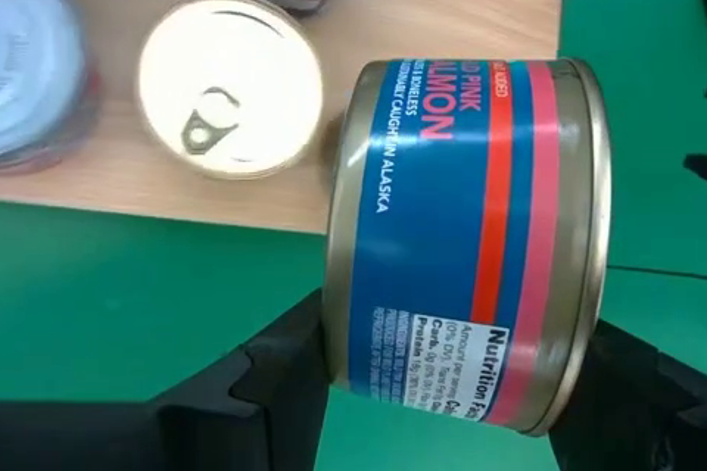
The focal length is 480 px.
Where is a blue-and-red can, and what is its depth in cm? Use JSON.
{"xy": [472, 220], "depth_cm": 7.7}
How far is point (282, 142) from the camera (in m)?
0.226
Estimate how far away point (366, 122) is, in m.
0.084
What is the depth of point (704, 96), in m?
0.485
